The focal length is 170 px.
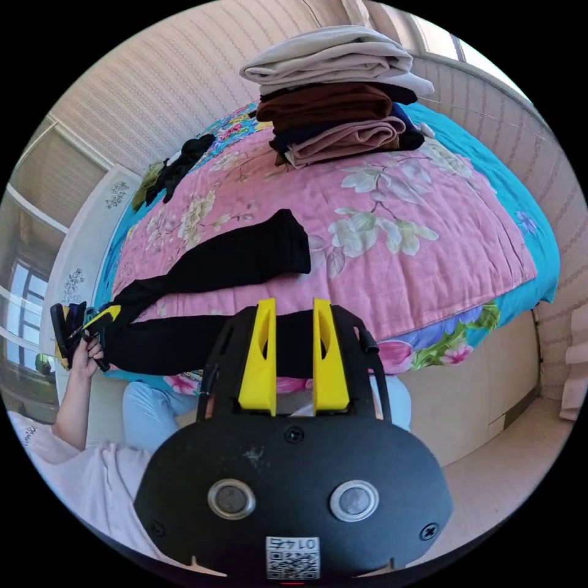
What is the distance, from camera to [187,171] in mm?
683

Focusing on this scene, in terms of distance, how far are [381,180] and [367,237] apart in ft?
0.496

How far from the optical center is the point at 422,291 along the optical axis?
8.15 inches

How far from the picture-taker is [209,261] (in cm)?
33.6

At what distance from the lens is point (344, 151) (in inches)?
12.10

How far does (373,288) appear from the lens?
0.776ft

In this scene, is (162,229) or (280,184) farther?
(162,229)

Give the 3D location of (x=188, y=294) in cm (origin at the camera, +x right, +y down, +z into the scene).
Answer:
(-25.7, -1.8, 37.1)

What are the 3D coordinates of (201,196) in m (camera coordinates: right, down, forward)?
(-0.340, -0.379, 0.501)

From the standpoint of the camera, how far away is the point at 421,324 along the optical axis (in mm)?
207

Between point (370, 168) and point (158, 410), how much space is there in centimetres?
93.0

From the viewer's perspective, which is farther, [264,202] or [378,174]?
[264,202]

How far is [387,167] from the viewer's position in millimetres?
282

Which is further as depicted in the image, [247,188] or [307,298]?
[247,188]

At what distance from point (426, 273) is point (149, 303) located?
2.226 ft

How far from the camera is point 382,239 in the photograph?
0.245 meters

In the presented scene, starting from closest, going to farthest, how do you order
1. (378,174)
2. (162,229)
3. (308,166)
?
(378,174) → (308,166) → (162,229)

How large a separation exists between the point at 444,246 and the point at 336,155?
1.040 feet

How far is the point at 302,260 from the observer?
271mm

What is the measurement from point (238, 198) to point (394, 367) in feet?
1.738

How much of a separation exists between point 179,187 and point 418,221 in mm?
985

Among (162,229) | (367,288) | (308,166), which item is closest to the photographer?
(367,288)

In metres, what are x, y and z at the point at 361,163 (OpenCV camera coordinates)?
(0.154, -0.320, 0.306)
